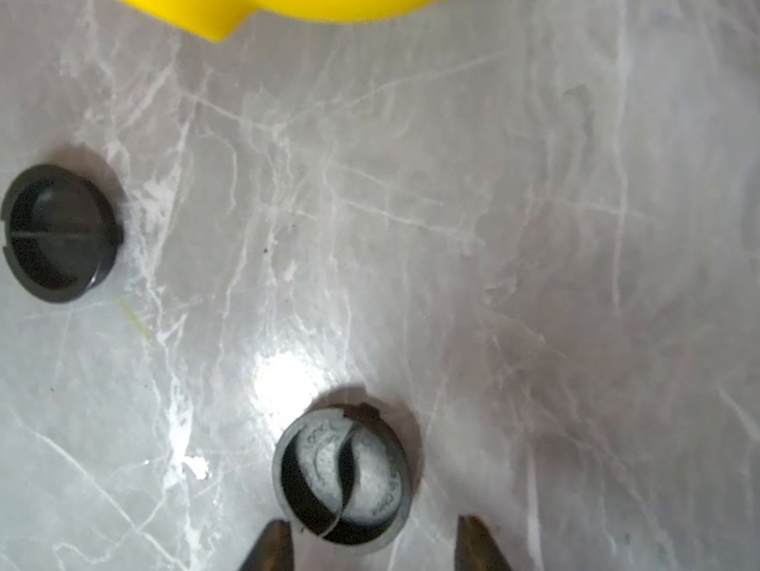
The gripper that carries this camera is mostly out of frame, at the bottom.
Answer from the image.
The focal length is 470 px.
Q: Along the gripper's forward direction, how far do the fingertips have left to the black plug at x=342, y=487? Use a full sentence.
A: The forward offset of the black plug at x=342, y=487 from the gripper's fingertips along the gripper's pointing direction is 24 mm.
